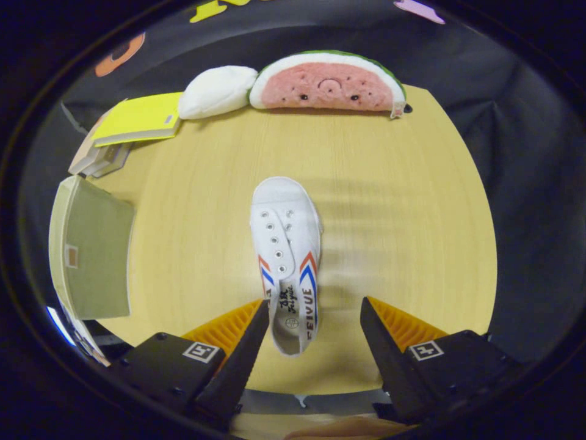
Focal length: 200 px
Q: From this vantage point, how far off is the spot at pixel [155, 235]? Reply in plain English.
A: The spot at pixel [155, 235] sits about 11.5 inches away.
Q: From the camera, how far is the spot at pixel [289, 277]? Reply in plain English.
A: That's 7.9 inches.
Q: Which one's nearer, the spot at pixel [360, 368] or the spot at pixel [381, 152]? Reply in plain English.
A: The nearer one is the spot at pixel [360, 368].
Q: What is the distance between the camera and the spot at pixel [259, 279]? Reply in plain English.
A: 9.8 inches from the camera.
